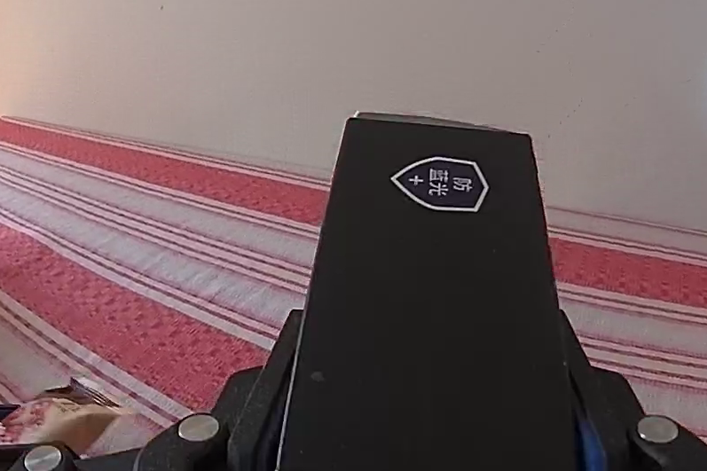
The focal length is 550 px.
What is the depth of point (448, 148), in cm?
13.4
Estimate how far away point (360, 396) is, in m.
0.09
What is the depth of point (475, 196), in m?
0.12
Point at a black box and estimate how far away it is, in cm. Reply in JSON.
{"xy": [428, 417], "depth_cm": 8.2}
